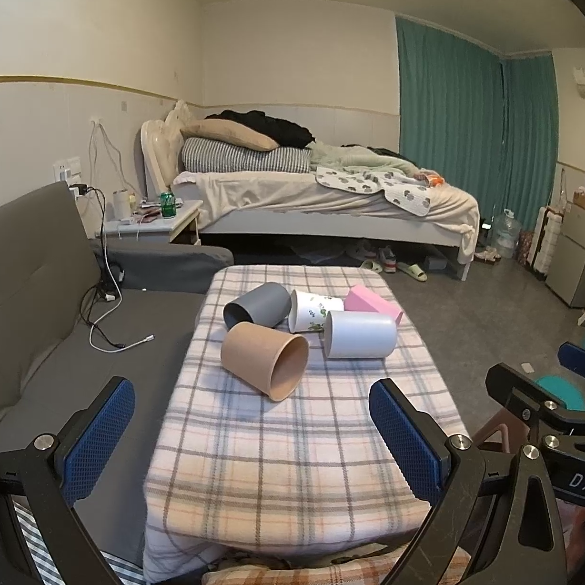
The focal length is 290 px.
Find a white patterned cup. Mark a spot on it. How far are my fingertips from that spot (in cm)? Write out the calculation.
Where the fingertips would meet: pixel (250, 374), depth: about 13.1 cm
White patterned cup: pixel (312, 310), depth: about 45.2 cm
Ahead = object depth - fingertip depth = 45.2 - 13.1 = 32.1 cm
Right of the fingertips: about 9.6 cm
Down from the fingertips: about -1.6 cm
Total distance = sqrt(ahead^2 + right^2 + down^2) = sqrt(32.1^2 + 9.6^2 + (-1.6)^2) = 33.5 cm
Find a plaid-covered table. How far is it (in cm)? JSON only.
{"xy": [290, 448], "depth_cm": 30.1}
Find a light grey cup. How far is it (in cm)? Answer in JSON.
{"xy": [360, 335], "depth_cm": 38.9}
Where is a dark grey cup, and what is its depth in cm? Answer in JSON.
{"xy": [257, 305], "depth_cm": 45.1}
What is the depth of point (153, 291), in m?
1.02
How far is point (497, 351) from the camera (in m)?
1.07
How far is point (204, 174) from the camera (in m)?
1.63
